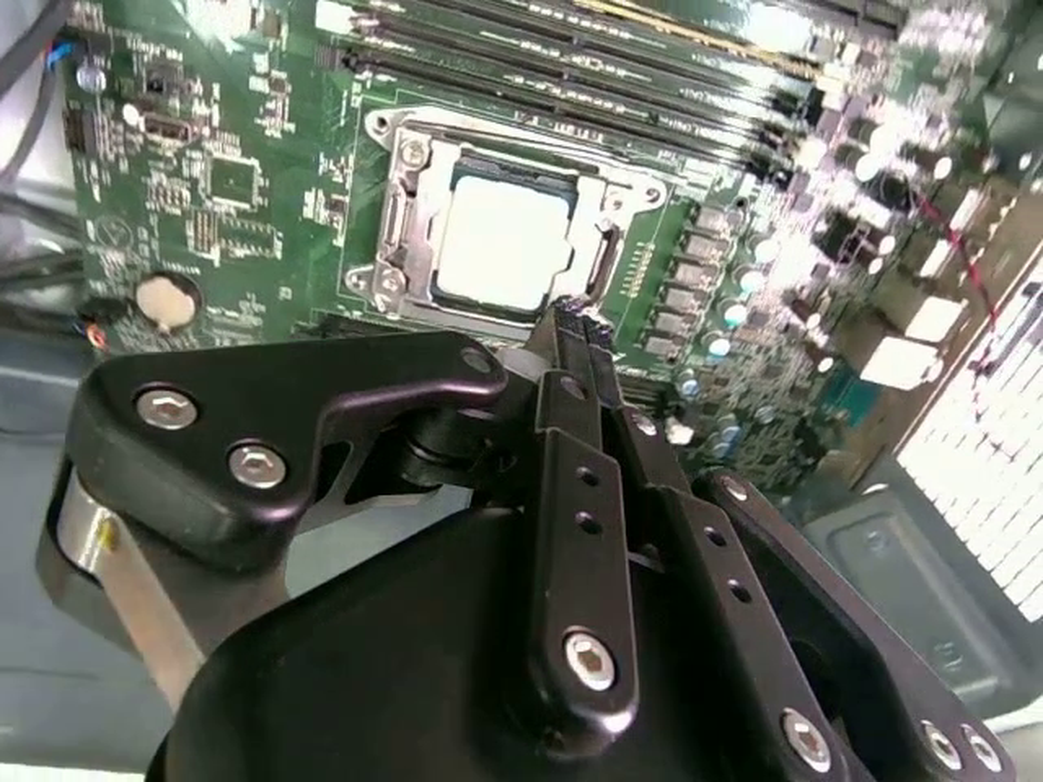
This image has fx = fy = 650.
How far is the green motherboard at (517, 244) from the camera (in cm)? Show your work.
Real span ≈ 29.9 cm
Edge pixels: (87, 244), (942, 244)
Span in pixels = 942 - 87 = 855 px
Depth = focal length * real span / span in pixels = 650 * 29.9 / 855 = 22.7 cm
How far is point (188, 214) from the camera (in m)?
0.221
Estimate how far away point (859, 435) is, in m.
0.263
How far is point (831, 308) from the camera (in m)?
0.251
